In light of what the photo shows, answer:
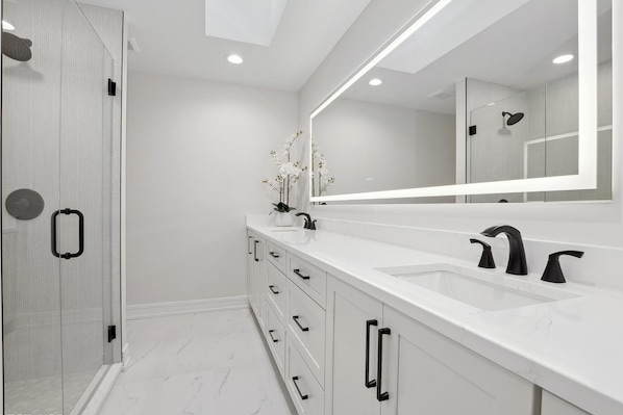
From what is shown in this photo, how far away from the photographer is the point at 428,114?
1.43 metres

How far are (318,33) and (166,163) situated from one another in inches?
72.3

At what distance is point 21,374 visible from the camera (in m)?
0.99

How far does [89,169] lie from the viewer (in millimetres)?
1574

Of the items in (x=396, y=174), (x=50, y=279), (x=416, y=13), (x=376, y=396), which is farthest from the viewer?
(x=396, y=174)

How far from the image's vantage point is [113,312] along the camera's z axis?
76.0 inches

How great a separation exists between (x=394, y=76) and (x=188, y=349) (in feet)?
7.73

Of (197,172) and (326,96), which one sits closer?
(326,96)

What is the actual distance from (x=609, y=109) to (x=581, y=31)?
25cm

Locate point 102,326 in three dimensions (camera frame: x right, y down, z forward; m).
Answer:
(-1.30, 0.74, 1.82)

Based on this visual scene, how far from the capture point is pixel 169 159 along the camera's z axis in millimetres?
2853

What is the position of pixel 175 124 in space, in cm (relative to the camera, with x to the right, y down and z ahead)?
(-134, -82, 287)

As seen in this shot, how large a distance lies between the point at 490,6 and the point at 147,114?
2810 mm

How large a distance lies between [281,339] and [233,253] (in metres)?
1.57

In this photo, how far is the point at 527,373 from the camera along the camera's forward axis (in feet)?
1.32

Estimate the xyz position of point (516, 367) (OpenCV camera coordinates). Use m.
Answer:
(0.29, 0.23, 0.42)

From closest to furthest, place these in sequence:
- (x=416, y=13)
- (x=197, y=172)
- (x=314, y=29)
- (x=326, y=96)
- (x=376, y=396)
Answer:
(x=376, y=396) < (x=416, y=13) < (x=314, y=29) < (x=326, y=96) < (x=197, y=172)

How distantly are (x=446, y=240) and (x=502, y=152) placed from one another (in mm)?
400

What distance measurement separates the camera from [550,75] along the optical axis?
92cm

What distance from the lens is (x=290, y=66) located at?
2663 millimetres

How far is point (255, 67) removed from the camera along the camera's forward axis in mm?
2691

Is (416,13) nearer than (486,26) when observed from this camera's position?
No

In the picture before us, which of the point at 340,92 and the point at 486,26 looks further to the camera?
the point at 340,92
